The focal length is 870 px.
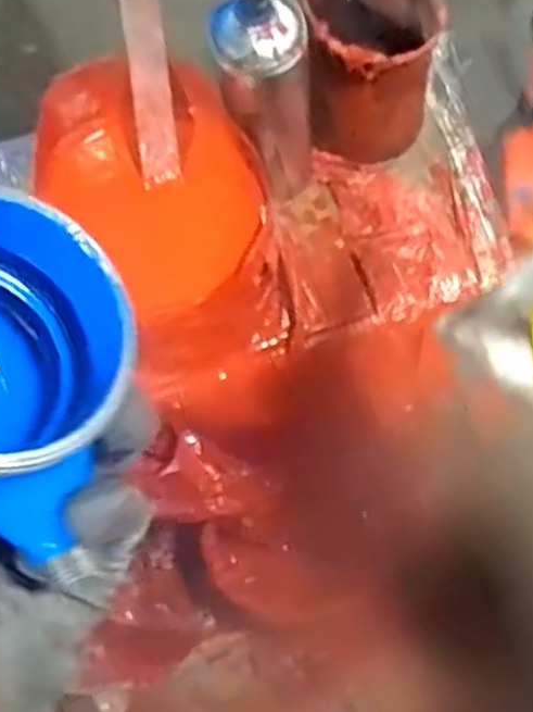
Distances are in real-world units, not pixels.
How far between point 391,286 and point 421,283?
2.4 cm

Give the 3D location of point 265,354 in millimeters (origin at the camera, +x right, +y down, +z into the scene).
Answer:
(0, 0, 658)

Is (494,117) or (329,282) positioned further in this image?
(494,117)

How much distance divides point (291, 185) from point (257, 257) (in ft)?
0.356

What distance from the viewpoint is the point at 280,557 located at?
2.583 ft

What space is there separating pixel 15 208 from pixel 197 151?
37.7 cm

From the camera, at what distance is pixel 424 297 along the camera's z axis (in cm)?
67.5

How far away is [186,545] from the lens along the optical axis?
0.808 m

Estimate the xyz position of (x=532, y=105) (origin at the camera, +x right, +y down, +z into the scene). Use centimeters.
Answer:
(30.2, -28.1, 100.1)

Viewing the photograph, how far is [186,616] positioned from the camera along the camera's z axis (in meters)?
0.796

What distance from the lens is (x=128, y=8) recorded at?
581 mm

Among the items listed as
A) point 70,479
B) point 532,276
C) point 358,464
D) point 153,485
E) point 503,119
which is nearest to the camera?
point 70,479

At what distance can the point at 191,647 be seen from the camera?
2.588 feet

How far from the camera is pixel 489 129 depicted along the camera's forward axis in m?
1.046

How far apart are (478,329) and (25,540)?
22.0 cm

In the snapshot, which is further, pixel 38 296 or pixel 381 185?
pixel 381 185

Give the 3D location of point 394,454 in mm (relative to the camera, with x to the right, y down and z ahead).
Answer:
(111, 86, 749)

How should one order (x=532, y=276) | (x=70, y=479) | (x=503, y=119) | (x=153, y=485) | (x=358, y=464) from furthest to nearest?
1. (x=503, y=119)
2. (x=358, y=464)
3. (x=153, y=485)
4. (x=532, y=276)
5. (x=70, y=479)

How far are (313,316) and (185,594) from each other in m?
0.305

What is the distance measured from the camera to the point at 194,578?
805 mm

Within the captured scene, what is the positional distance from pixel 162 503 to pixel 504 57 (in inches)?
28.42

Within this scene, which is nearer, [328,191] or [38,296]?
[38,296]

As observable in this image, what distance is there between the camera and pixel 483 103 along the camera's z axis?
3.499 feet
